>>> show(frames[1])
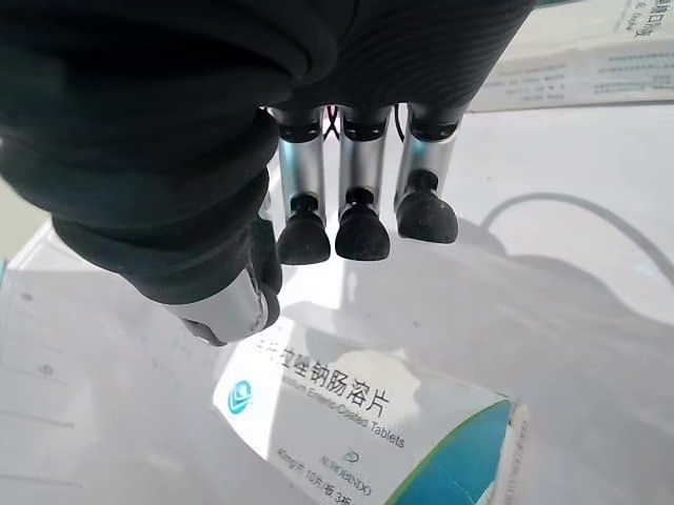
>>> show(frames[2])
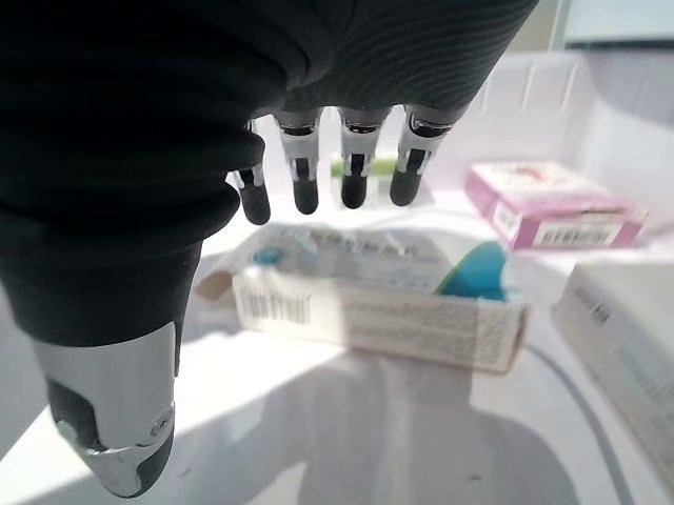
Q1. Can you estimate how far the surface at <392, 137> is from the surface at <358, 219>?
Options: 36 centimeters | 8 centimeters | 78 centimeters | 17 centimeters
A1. 8 centimeters

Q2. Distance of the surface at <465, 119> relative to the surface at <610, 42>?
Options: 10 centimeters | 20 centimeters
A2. 10 centimeters

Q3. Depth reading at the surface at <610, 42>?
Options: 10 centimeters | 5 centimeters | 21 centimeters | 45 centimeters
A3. 21 centimeters

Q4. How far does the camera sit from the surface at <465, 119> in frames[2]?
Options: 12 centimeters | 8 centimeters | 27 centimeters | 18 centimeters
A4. 27 centimeters

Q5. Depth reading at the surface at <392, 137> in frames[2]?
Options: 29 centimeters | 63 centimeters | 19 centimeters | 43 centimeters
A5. 29 centimeters

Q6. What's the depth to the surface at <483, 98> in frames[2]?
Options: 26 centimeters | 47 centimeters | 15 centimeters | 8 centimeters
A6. 26 centimeters

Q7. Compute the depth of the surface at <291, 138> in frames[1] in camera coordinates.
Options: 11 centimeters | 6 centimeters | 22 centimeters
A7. 11 centimeters

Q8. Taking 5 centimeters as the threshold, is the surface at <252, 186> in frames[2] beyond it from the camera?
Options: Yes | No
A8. Yes

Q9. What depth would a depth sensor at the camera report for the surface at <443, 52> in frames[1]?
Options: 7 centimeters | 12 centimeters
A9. 7 centimeters

